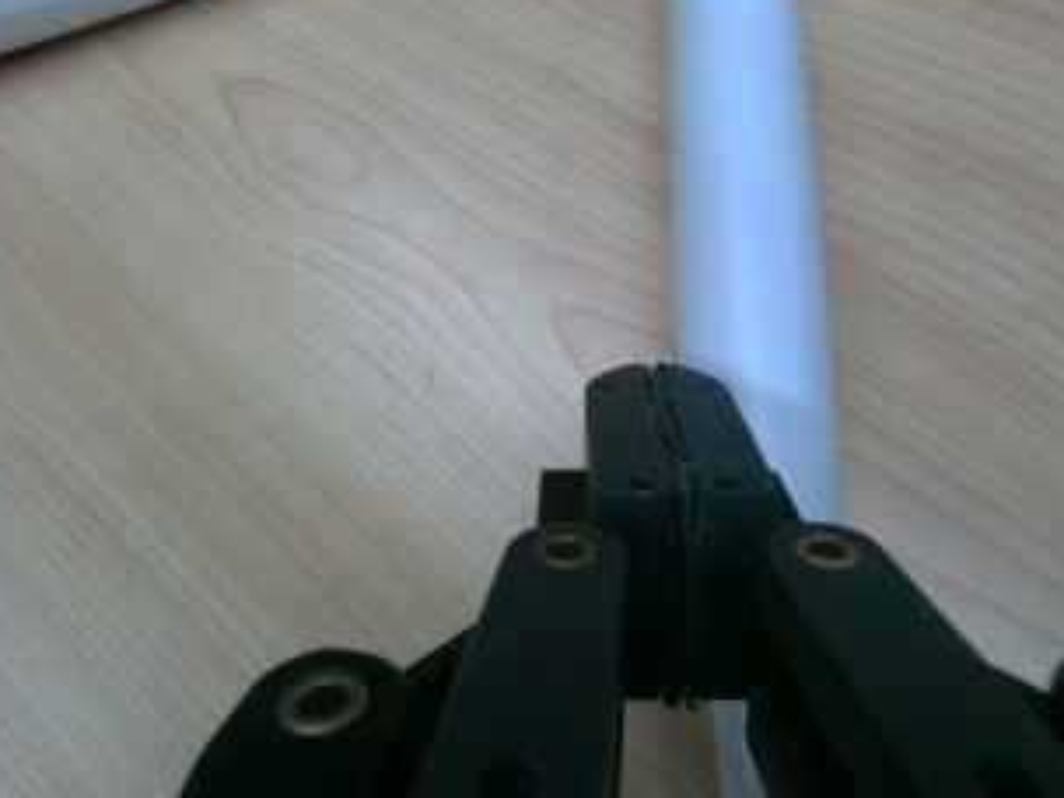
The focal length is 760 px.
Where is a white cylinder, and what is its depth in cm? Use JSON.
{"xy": [743, 183], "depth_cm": 13.2}
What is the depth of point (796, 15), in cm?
15.3
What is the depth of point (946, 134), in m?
0.15
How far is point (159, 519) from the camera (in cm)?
13.3
